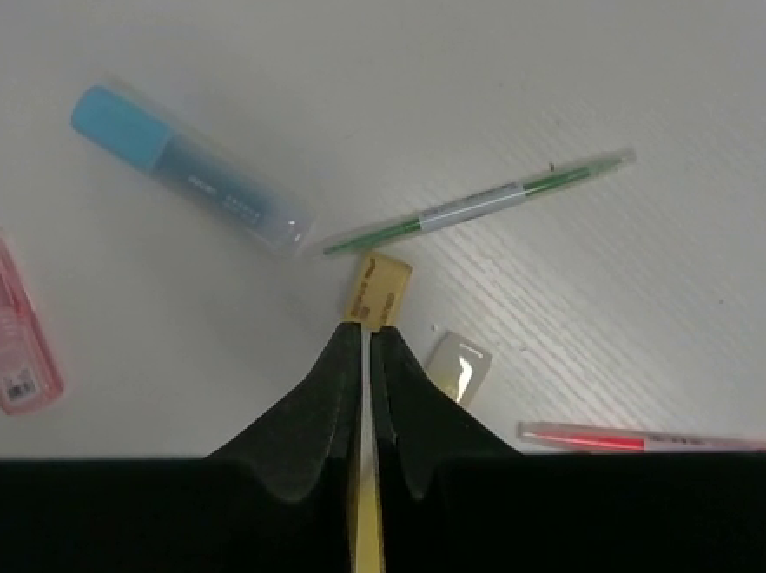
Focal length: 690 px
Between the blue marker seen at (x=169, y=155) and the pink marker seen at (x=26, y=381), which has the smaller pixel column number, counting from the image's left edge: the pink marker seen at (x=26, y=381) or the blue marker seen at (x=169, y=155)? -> the pink marker
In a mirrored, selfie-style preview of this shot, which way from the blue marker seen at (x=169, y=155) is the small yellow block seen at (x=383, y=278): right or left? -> left
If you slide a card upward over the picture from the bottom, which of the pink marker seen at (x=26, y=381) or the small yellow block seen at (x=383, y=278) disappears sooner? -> the pink marker
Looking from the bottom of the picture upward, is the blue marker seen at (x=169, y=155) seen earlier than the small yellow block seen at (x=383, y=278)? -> no
